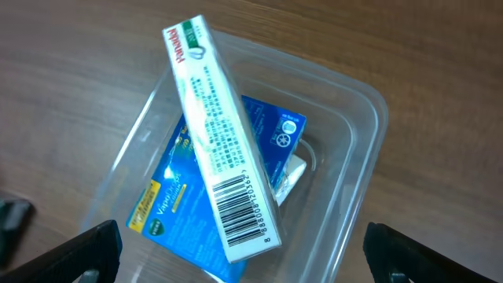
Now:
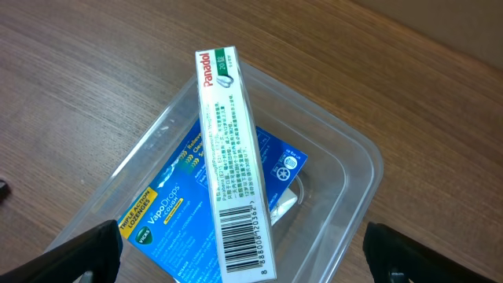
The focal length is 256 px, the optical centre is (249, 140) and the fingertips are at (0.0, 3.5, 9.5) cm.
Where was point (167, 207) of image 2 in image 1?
[172, 195]
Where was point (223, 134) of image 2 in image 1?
[204, 108]
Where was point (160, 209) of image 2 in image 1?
[166, 199]
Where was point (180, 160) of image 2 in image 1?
[177, 147]
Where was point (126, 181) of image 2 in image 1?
[129, 177]
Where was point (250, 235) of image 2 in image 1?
[247, 204]
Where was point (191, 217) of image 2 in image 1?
[197, 201]
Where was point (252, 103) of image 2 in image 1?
[238, 73]
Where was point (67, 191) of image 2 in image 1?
[85, 200]
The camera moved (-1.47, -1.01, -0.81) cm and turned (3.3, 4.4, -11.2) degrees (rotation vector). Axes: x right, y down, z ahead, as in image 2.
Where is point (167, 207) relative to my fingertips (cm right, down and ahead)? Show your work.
Same point in image 1: (172, 195)
Lens distortion: small
Corrected for the turn = (172, 195) rotated by (-3.3, -4.4, 11.2) degrees = (138, 194)
Disparity in x = 138 - 167 = -29 px
Pixels from centre = 138 - 249 = -111 px
Depth = (focal length * move right - pixels from centre * move ahead) / disparity = (256 * (-1.47) - (-111) * (-0.81)) / (-29) = (-376.32 - 89.91) / (-29) = -466.23 / (-29) = 16.1 cm
Right of the camera = (x - centre x) * depth / focal length = (167 - 249) * 16.1 / 256 = -5.2 cm
Down from the camera = (y - centre y) * depth / focal length = (207 - 140) * 16.1 / 256 = 4.2 cm
Offset = (right, down, depth) - fingertips = (-5.2, 4.2, 16.1) - (0.0, 3.5, 9.5) = (-5.2, 0.7, 6.6) cm
Between the fingers? no
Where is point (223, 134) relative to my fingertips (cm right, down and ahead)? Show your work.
Same point in image 1: (204, 108)
Lens distortion: small
Corrected for the turn = (204, 108) rotated by (-3.3, -4.4, 11.2) degrees = (190, 112)
Disparity in x = 190 - 223 = -33 px
Pixels from centre = 190 - 249 = -59 px
Depth = (focal length * move right - pixels from centre * move ahead) / disparity = (256 * (-1.47) - (-59) * (-0.81)) / (-33) = (-376.32 - 47.79) / (-33) = -424.11 / (-33) = 12.9 cm
Right of the camera = (x - centre x) * depth / focal length = (223 - 249) * 12.9 / 256 = -1.3 cm
Down from the camera = (y - centre y) * depth / focal length = (134 - 140) * 12.9 / 256 = -0.3 cm
Offset = (right, down, depth) - fingertips = (-1.3, -0.3, 12.9) - (0.0, 3.5, 9.5) = (-1.3, -3.8, 3.4) cm
Between the fingers? no
